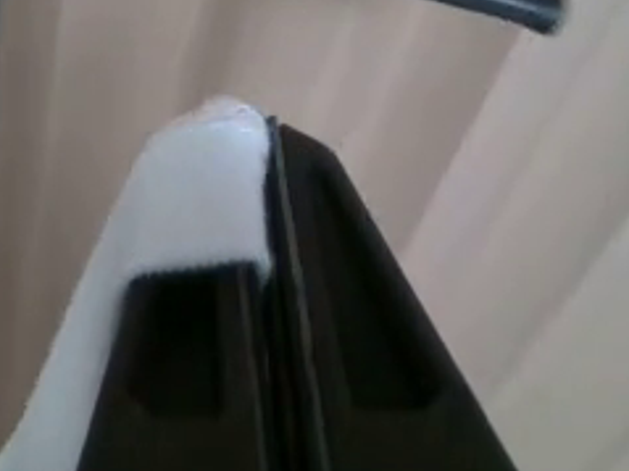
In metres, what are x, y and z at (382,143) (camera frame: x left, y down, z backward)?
(-0.063, -0.088, -0.835)

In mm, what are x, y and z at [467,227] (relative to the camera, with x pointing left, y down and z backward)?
(-150, -9, -898)

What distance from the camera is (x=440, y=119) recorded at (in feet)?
2.656

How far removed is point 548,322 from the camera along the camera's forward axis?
3.244 feet

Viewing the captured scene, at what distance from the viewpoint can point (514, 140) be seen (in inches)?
32.31

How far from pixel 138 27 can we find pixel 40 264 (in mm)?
314

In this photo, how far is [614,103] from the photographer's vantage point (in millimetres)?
789

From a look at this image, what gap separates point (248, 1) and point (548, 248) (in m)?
0.402

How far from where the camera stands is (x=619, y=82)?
773mm

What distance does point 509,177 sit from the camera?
851mm

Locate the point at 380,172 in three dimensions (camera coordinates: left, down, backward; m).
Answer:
(-0.061, -0.062, -0.851)

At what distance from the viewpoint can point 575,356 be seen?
103.2 cm

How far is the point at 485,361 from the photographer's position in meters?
1.040

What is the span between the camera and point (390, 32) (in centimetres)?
75.0
